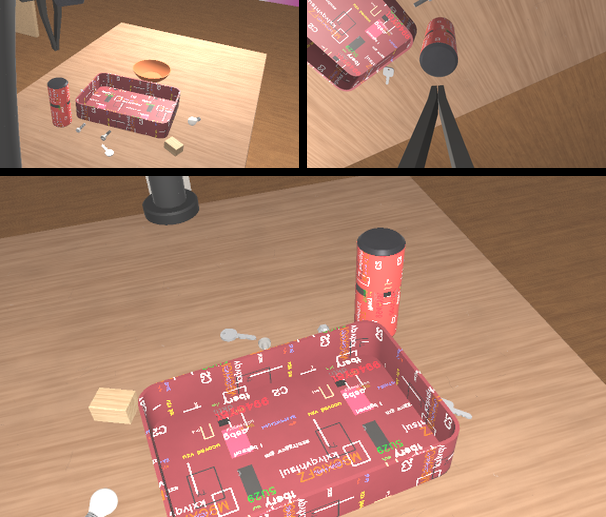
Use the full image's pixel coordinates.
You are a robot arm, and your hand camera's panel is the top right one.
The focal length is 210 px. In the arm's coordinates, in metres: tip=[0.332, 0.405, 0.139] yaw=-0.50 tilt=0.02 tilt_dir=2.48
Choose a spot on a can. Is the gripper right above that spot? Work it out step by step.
Can: at (439, 48)
Going straight down, the gripper lands at: (440, 47)
Offset right in the image ≈ -0.001 m
Offset up in the image ≈ 0.000 m
Image right, in the arm's axes = (cos(yaw), sin(yaw)) = (cos(-0.50), sin(-0.50)) = (0.878, -0.479)
Image up, in the arm's axes = (-sin(yaw), cos(yaw)) = (0.479, 0.878)
Move = offset right * image right + offset up * image up = -0.001 * (0.878, -0.479) + 0.000 * (0.479, 0.878) = (-0.001, 0.000) m
Target = tip + move = (0.332, 0.405) + (-0.001, 0.000) = (0.331, 0.405) m
Length of the move = sqrt((-0.001)^2 + 0.000^2) = 0.001 m
Lined up (within 0.02 m)? 0.001 < 0.02, so yes
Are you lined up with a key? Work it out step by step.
Key: at (388, 73)
Going straight down, the gripper lands at: (440, 47)
Offset right in the image ≈ -0.120 m
Offset up in the image ≈ -0.108 m
Image right, in the arm's axes = (cos(yaw), sin(yaw)) = (cos(-0.50), sin(-0.50)) = (0.878, -0.479)
Image up, in the arm's axes = (-sin(yaw), cos(yaw)) = (0.479, 0.878)
Move = offset right * image right + offset up * image up = -0.120 * (0.878, -0.479) + (-0.108) * (0.479, 0.878) = (-0.157, -0.037) m
Target = tip + move = (0.332, 0.405) + (-0.157, -0.037) = (0.175, 0.368) m
Length of the move = sqrt((-0.157)^2 + (-0.037)^2) = 0.161 m
Lined up (within 0.02 m)? 0.161 >= 0.02, so no
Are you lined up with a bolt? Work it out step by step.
Bolt: at (423, 0)
Going straight down, the gripper lands at: (440, 47)
Offset right in the image ≈ -0.029 m
Offset up in the image ≈ 0.039 m
Image right, in the arm's axes = (cos(yaw), sin(yaw)) = (cos(-0.50), sin(-0.50)) = (0.878, -0.479)
Image up, in the arm's axes = (-sin(yaw), cos(yaw)) = (0.479, 0.878)
Move = offset right * image right + offset up * image up = -0.029 * (0.878, -0.479) + 0.039 * (0.479, 0.878) = (-0.007, 0.048) m
Target = tip + move = (0.332, 0.405) + (-0.007, 0.048) = (0.325, 0.453) m
Length of the move = sqrt((-0.007)^2 + 0.048^2) = 0.049 m
Lined up (within 0.02 m)? 0.049 >= 0.02, so no
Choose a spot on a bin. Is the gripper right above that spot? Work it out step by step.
Bin: at (344, 19)
Going straight down, the gripper lands at: (440, 47)
Offset right in the image ≈ -0.178 m
Offset up in the image ≈ 0.012 m
Image right, in the arm's axes = (cos(yaw), sin(yaw)) = (cos(-0.50), sin(-0.50)) = (0.878, -0.479)
Image up, in the arm's axes = (-sin(yaw), cos(yaw)) = (0.479, 0.878)
Move = offset right * image right + offset up * image up = -0.178 * (0.878, -0.479) + 0.012 * (0.479, 0.878) = (-0.151, 0.096) m
Target = tip + move = (0.332, 0.405) + (-0.151, 0.096) = (0.181, 0.501) m
Length of the move = sqrt((-0.151)^2 + 0.096^2) = 0.179 m
Lined up (within 0.02 m)? 0.179 >= 0.02, so no
